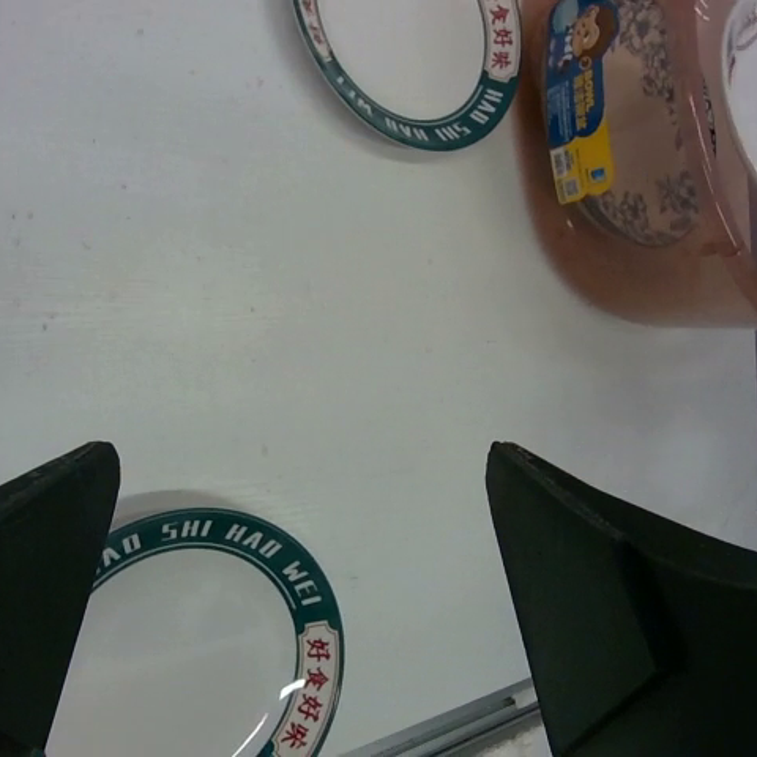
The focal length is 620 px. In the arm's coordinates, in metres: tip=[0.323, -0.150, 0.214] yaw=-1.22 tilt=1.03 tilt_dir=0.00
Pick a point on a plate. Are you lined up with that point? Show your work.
Plate: pixel (434, 67)
Going straight down, the gripper lands at: (120, 435)
Error right in the picture ~ 0.214 m
Error up in the picture ~ 0.262 m
Picture right, in the arm's axes = (cos(yaw), sin(yaw)) = (cos(-1.22), sin(-1.22)) = (0.344, -0.939)
Picture up, in the arm's axes = (-sin(yaw), cos(yaw)) = (0.939, 0.344)
Move = error right * picture right + error up * picture up = 0.214 * (0.344, -0.939) + 0.262 * (0.939, 0.344) = (0.320, -0.111) m
Target = tip + move = (0.323, -0.150) + (0.320, -0.111) = (0.643, -0.261) m
Length of the move = sqrt(0.320**2 + (-0.111)**2) = 0.339 m
Lined up (within 0.02 m)? 0.339 >= 0.02, so no
